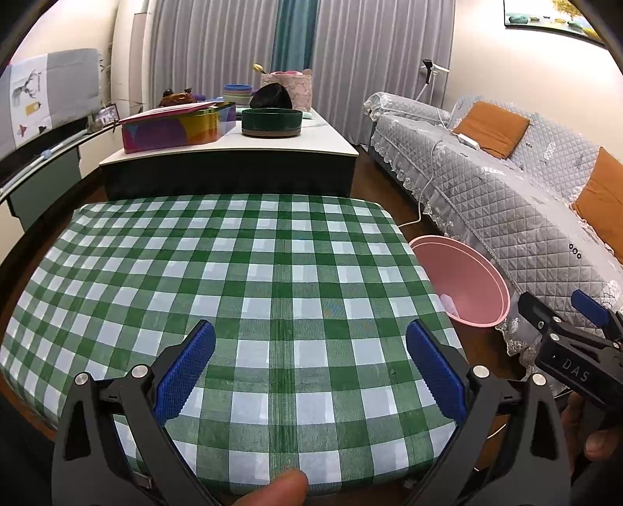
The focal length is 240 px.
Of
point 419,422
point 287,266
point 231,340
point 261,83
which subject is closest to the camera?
point 419,422

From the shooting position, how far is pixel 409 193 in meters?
1.176

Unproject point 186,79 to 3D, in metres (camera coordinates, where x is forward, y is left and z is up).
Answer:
(1.538, 1.144, 1.592)

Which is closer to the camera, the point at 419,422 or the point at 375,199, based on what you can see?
the point at 419,422

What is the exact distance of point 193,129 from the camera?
0.393 metres

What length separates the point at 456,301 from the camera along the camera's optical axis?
506 mm

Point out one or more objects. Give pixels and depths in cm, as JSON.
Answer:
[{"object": "table", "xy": [233, 280], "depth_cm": 28.7}, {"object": "low cabinet", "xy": [229, 155], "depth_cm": 40.9}]

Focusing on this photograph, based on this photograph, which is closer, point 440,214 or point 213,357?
point 213,357

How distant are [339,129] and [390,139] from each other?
906 mm

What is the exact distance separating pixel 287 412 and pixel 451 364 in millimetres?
158

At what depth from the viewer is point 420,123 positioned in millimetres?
1411

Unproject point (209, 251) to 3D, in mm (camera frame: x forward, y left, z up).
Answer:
(324, 147, 4)

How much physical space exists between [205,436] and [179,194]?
1.476 ft

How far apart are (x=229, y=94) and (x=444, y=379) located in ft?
3.341

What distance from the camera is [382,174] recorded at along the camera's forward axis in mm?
1603

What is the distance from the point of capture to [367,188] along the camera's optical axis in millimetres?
1370

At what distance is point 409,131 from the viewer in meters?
1.112

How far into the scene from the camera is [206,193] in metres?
0.448
